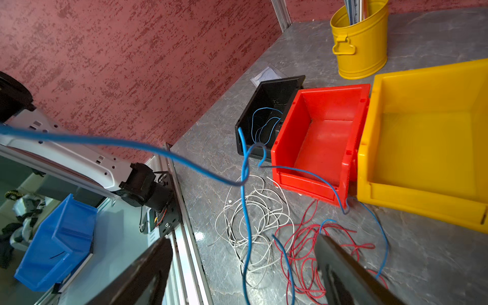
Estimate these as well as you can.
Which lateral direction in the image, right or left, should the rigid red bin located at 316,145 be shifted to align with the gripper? left
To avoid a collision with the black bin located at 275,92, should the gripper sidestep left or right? left
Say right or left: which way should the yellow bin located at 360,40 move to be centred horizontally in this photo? left
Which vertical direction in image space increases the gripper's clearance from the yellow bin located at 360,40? down
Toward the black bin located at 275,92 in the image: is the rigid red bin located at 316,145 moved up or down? up
